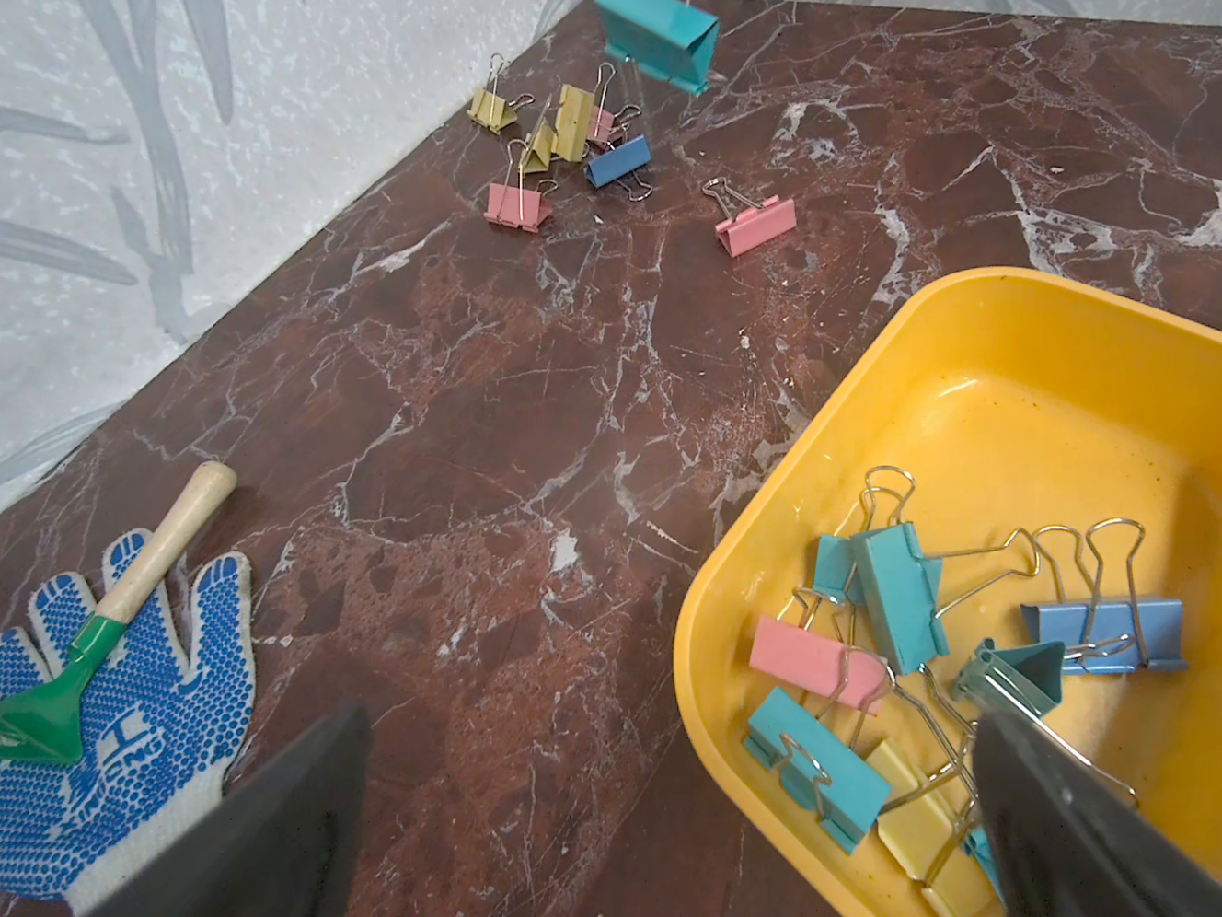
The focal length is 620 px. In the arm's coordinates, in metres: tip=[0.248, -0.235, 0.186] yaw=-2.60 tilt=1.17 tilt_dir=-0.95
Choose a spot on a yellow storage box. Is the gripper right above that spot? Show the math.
Yellow storage box: at (1077, 439)
Spot straight below the gripper: (753, 862)
Offset right in the image: about 0.171 m
Offset up in the image: about 0.154 m
Image right, in the arm's axes = (cos(yaw), sin(yaw)) = (cos(-2.60), sin(-2.60)) = (-0.857, -0.516)
Image up, in the arm's axes = (-sin(yaw), cos(yaw)) = (0.516, -0.857)
Move = offset right * image right + offset up * image up = 0.171 * (-0.857, -0.516) + 0.154 * (0.516, -0.857) = (-0.067, -0.220) m
New position = tip + move = (0.248, -0.235) + (-0.067, -0.220) = (0.181, -0.455) m
Length of the move = sqrt((-0.067)^2 + (-0.220)^2) = 0.230 m
Lined up (within 0.02 m)? 0.230 >= 0.02, so no
